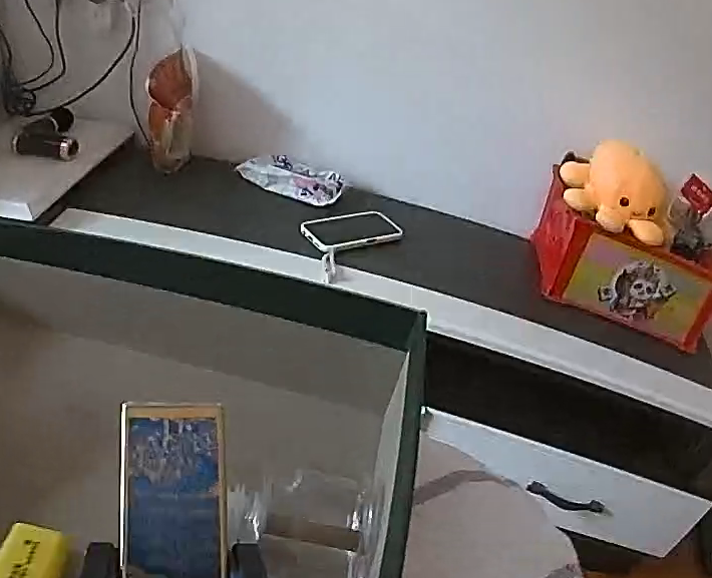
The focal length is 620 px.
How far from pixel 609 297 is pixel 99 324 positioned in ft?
2.95

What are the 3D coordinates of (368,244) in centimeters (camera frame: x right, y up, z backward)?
(2.1, 7.0, -98.7)

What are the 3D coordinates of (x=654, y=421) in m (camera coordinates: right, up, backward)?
(0.490, -0.177, -0.895)

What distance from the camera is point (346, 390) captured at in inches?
9.80

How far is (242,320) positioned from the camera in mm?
239

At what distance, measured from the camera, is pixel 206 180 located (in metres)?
1.07

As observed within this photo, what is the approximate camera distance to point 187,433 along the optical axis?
0.12 m

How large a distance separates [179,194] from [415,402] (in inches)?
34.89

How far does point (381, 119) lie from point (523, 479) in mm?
651

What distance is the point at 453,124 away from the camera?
42.33 inches

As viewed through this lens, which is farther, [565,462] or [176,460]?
[565,462]

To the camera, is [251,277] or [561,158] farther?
[561,158]

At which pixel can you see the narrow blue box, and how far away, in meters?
(172, 574), 0.097 meters

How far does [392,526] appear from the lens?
16.3 centimetres

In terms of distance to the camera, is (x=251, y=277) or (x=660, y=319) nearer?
(x=251, y=277)

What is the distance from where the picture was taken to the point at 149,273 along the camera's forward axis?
9.17 inches

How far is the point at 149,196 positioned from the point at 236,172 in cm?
18.0

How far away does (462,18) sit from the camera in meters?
0.98
